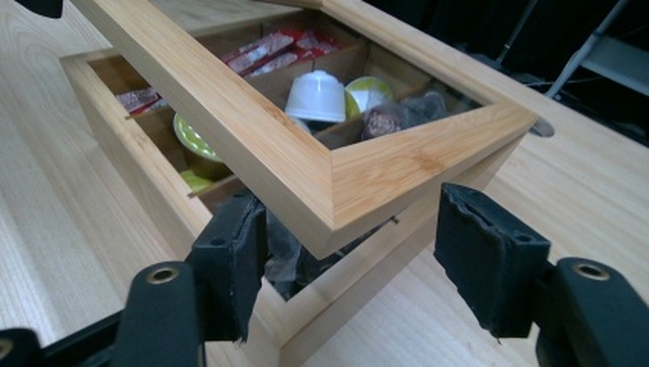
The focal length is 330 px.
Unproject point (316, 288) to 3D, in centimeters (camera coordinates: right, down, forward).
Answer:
(-0.3, 4.2, 13.4)

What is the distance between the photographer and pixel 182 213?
148 millimetres

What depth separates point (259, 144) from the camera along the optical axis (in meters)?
0.097

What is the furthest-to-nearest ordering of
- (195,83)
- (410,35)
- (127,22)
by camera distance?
(410,35)
(127,22)
(195,83)

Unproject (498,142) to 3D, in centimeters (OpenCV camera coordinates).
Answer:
(9.9, -2.3, 18.7)

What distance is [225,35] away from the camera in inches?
10.16

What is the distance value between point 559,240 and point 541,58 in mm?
2066

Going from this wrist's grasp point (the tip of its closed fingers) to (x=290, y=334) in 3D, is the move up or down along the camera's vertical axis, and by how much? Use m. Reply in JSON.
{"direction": "down", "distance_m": 0.048}

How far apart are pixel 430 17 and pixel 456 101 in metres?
1.567

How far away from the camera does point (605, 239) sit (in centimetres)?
28.2

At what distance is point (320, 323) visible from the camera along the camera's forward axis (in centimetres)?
14.0

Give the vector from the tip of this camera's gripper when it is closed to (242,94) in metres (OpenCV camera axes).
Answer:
(-0.040, -0.040, 0.014)

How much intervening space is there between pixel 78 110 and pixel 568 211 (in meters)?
0.442

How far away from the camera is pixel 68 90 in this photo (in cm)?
30.2

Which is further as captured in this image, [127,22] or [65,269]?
[65,269]

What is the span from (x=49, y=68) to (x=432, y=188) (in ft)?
1.237

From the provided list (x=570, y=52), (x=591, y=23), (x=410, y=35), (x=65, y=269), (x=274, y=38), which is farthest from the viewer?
(x=570, y=52)

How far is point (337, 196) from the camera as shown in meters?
0.091

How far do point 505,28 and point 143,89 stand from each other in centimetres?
221.6

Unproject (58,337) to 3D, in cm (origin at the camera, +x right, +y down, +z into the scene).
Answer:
(-13.8, 8.0, 17.1)

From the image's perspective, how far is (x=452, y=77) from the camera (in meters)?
0.254

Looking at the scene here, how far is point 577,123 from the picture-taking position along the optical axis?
0.410 m

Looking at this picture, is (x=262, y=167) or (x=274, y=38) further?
(x=274, y=38)

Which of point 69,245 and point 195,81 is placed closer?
point 195,81

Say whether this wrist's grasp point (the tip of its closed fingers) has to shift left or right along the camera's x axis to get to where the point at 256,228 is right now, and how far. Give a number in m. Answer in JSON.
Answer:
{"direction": "left", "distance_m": 0.026}

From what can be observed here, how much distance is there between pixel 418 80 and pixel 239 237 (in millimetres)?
243

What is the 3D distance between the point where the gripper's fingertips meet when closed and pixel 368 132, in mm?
107
